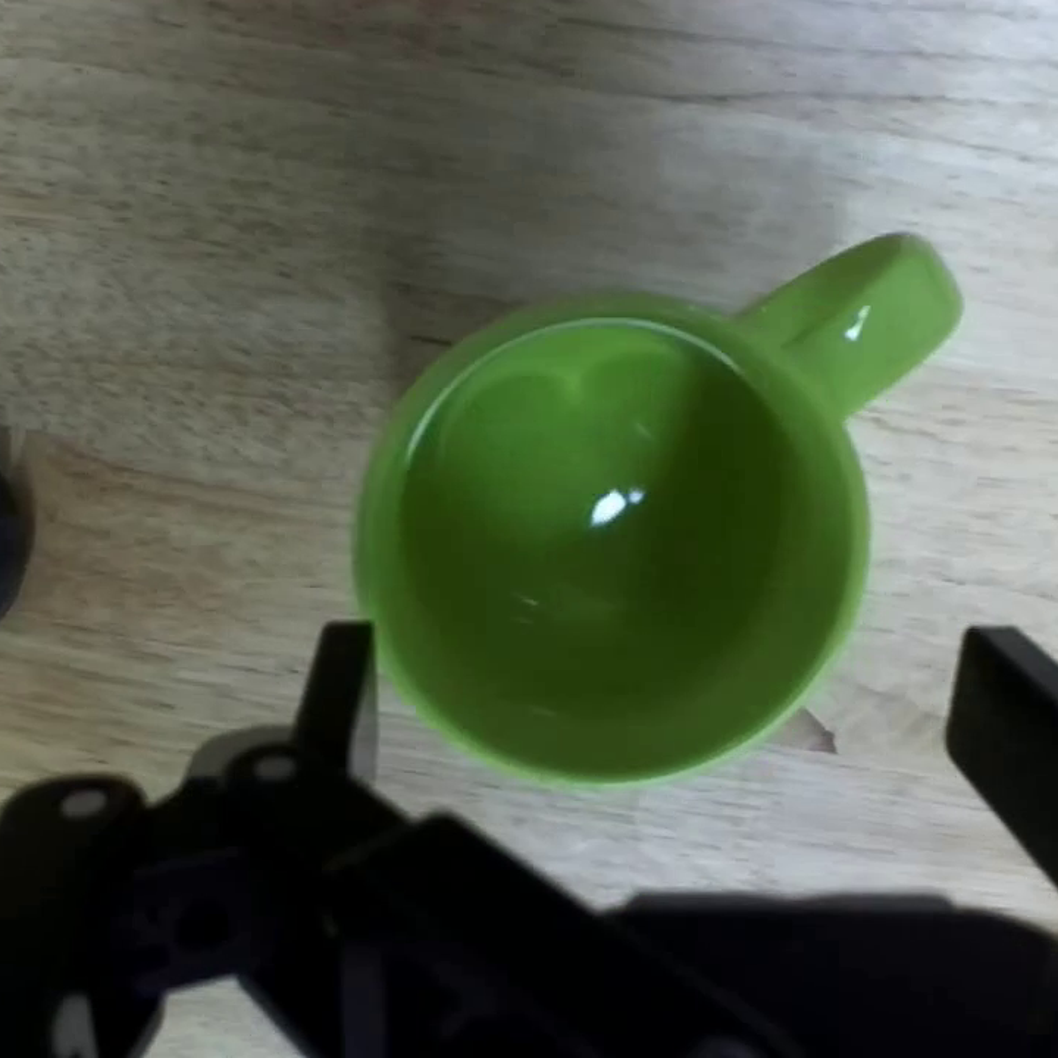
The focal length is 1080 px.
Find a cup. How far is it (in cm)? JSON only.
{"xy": [610, 544], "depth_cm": 25.1}
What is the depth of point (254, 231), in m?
0.265
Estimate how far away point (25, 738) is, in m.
0.300
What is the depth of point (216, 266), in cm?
26.7
